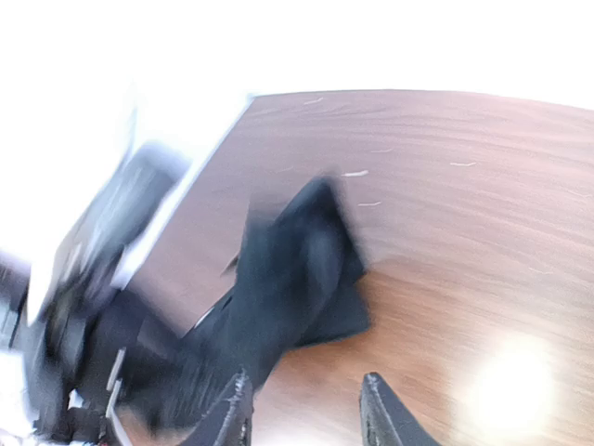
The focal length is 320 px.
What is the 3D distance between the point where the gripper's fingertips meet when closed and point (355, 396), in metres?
0.213

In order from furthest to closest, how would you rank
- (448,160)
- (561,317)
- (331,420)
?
(448,160) → (331,420) → (561,317)

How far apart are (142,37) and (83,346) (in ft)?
2.007

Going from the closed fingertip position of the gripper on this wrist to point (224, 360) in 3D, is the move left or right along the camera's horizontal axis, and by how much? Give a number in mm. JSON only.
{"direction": "left", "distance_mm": 45}

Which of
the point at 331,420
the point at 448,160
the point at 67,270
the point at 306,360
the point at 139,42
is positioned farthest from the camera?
the point at 139,42

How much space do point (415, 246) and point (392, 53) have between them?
0.327 metres

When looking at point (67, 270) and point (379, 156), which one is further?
point (379, 156)

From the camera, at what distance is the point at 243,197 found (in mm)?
502

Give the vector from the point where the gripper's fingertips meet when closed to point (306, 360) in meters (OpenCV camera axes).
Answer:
(0.004, 0.092, 0.219)

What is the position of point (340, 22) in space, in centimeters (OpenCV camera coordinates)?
(6.3, -32.5, 44.4)

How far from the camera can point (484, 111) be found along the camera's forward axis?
0.348 meters

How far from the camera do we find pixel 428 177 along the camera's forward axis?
34.8cm

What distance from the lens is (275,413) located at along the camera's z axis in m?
0.295

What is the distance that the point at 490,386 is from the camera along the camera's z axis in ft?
0.688

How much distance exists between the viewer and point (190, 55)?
23.29 inches

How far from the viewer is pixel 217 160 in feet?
1.995

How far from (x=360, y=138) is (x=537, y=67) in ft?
0.929

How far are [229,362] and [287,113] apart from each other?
49.3 centimetres

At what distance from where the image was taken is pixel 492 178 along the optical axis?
0.302 meters

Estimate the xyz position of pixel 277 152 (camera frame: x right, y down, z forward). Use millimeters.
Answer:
(-39, -114, 516)

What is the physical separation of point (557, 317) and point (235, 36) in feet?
2.387

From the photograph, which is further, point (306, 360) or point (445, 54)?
point (445, 54)

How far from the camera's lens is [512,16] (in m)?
0.271

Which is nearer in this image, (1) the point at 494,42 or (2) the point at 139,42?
(1) the point at 494,42

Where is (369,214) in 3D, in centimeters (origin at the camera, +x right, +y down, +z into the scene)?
(8.0, -0.8, 36.5)

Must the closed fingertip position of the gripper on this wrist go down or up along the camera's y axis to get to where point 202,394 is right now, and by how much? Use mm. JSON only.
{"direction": "down", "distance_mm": 40}

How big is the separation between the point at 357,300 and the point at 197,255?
0.291 m
